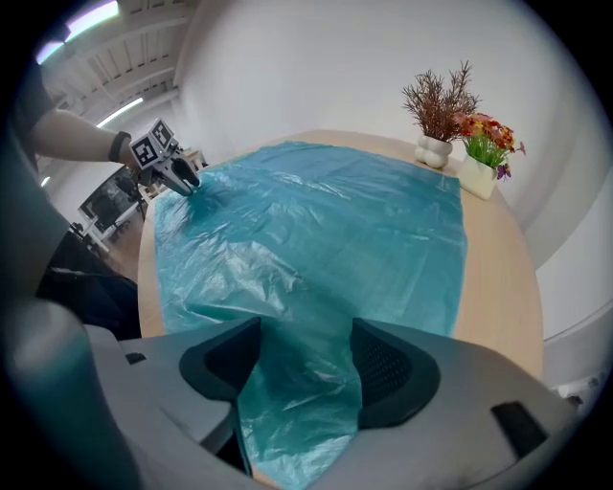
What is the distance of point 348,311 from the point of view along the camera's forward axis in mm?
108

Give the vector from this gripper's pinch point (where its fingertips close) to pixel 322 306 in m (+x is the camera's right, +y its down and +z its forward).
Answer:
(0.019, -0.004, 0.007)

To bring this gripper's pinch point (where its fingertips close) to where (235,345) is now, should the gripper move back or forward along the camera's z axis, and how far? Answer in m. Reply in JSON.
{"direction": "back", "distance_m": 0.047}

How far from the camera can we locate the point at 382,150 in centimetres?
39.8

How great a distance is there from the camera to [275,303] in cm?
11.9

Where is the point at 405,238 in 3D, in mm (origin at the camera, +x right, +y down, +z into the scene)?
(115, -9, 149)

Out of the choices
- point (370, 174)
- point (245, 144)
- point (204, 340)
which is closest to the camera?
point (204, 340)

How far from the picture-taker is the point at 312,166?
0.32 m

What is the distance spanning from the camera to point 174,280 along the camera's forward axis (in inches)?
5.67

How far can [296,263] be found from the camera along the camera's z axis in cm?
14.5

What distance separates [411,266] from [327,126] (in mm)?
990

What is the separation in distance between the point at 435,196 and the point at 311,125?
0.96 meters

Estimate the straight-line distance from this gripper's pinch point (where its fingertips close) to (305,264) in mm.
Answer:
51

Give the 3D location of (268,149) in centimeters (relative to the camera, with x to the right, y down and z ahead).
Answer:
(-14.7, -37.1, 48.1)

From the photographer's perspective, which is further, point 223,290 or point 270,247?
point 270,247

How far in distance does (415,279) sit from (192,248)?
0.28m

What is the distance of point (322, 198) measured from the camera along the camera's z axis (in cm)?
21.8

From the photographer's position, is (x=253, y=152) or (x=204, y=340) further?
(x=253, y=152)

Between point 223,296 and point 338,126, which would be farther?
point 338,126

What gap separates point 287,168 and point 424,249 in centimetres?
31.8

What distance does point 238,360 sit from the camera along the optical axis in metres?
0.06

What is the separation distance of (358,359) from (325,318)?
0.04 m

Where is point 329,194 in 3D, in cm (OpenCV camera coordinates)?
(3.7, -8.4, 22.4)

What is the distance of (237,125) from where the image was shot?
51.98 inches

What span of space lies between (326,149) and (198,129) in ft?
11.64

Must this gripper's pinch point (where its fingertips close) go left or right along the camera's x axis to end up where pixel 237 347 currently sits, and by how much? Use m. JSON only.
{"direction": "left", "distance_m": 0.029}

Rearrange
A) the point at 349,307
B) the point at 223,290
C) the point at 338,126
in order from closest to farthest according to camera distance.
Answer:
the point at 349,307, the point at 223,290, the point at 338,126
